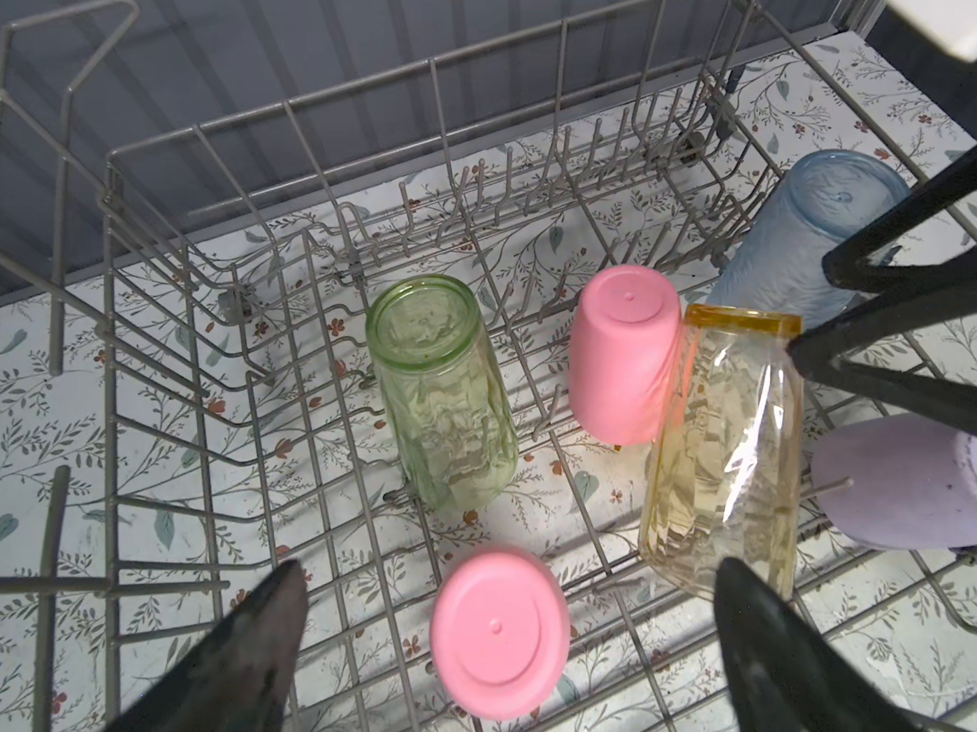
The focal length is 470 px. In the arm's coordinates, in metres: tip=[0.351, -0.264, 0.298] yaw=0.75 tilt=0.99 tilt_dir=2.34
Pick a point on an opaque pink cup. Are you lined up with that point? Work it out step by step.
Opaque pink cup: at (500, 630)
Going straight down, the gripper lands at: (515, 599)
Error right in the image ≈ -0.007 m
Error up in the image ≈ -0.012 m
Image right, in the arm's axes = (cos(yaw), sin(yaw)) = (cos(0.75), sin(0.75)) = (0.732, 0.682)
Image up, in the arm's axes = (-sin(yaw), cos(yaw)) = (-0.682, 0.732)
Move = error right · image right + error up · image up = -0.007 · (0.732, 0.682) + (-0.012) · (-0.682, 0.732) = (0.003, -0.014) m
Goal = tip + move = (0.351, -0.264) + (0.003, -0.014) = (0.354, -0.278) m
Length of the move = √(0.003² + (-0.014)²) = 0.014 m
Lined up (within 0.02 m)? 0.014 < 0.02, so yes
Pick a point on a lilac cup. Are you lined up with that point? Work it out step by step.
Lilac cup: at (926, 485)
Going straight down, the gripper lands at: (515, 599)
Error right in the image ≈ 0.218 m
Error up in the image ≈ 0.046 m
Image right, in the arm's axes = (cos(yaw), sin(yaw)) = (cos(0.75), sin(0.75)) = (0.732, 0.682)
Image up, in the arm's axes = (-sin(yaw), cos(yaw)) = (-0.682, 0.732)
Move = error right · image right + error up · image up = 0.218 · (0.732, 0.682) + 0.046 · (-0.682, 0.732) = (0.128, 0.182) m
Goal = tip + move = (0.351, -0.264) + (0.128, 0.182) = (0.479, -0.082) m
Length of the move = √(0.128² + 0.182²) = 0.223 m
Lined up (within 0.02 m)? 0.223 ≥ 0.02, so no
